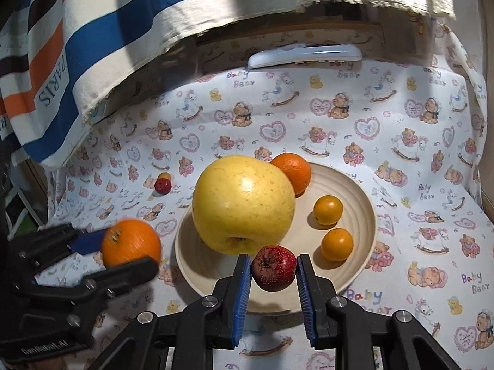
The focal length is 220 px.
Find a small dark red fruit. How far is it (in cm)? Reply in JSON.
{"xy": [274, 266], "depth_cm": 10.9}
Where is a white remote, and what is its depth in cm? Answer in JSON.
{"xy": [303, 55], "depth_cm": 20.6}
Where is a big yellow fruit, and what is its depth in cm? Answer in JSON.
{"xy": [243, 204], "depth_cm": 14.5}
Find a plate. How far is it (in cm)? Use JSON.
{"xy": [365, 213], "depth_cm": 19.8}
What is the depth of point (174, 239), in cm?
23.6
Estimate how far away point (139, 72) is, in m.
0.344
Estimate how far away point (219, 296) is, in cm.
8.6
